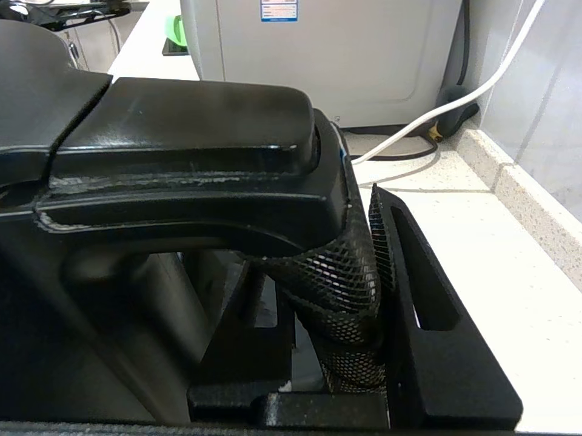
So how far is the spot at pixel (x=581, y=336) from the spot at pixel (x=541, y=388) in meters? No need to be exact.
0.08 m.
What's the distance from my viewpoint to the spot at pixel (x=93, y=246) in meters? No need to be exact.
0.07 m.
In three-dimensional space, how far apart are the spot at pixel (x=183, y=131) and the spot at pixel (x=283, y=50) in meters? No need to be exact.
0.47 m.
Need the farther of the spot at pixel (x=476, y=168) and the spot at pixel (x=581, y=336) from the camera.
The spot at pixel (x=476, y=168).
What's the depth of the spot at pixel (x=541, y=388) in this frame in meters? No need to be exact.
0.30 m.
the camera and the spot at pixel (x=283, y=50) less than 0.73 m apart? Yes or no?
Yes.
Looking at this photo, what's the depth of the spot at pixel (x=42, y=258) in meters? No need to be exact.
0.07 m.
